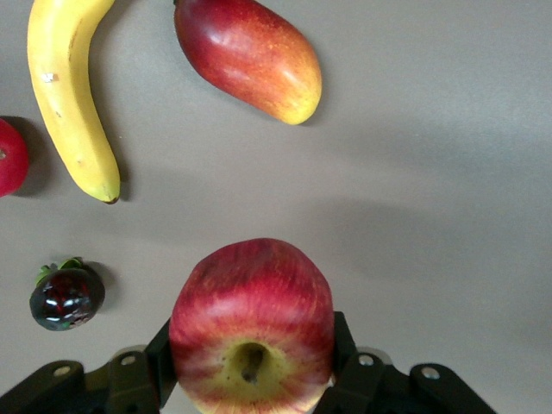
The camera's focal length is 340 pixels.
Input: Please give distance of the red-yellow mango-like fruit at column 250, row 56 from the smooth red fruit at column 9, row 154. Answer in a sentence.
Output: The real-world distance between the red-yellow mango-like fruit at column 250, row 56 and the smooth red fruit at column 9, row 154 is approximately 21.5 cm.
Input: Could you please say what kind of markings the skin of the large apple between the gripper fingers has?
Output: Red and yellowish streaks
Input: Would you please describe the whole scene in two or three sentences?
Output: Several fruit-like items, including a banana, a large red apple and a mango-like fruit, are spread out on a plain grey surface. A small dark round fruit with green leaves and part of a red round item are on the left. The black fingers of a gripper reach in from the bottom, on either side of the apple.
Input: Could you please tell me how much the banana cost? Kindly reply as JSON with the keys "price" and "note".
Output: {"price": null, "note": "The price of the banana can't be told from the photo."}
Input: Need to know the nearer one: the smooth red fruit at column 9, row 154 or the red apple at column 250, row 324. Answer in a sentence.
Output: Between the smooth red fruit at column 9, row 154 and the red apple at column 250, row 324, the one closer to the camera is the red apple.
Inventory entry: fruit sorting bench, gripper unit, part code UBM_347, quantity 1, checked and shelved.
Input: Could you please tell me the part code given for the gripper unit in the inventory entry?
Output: The part code for the gripper unit is UBM_347.
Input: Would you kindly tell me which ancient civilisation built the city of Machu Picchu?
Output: The Inca
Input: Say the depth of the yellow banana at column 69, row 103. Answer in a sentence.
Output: Looking through the camera, the yellow banana at column 69, row 103 is about 25.8 cm away.
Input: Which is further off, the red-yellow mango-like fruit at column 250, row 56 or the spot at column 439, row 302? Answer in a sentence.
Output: Between the red-yellow mango-like fruit at column 250, row 56 and the spot at column 439, row 302, the one lying at greater depth is the spot at column 439, row 302.
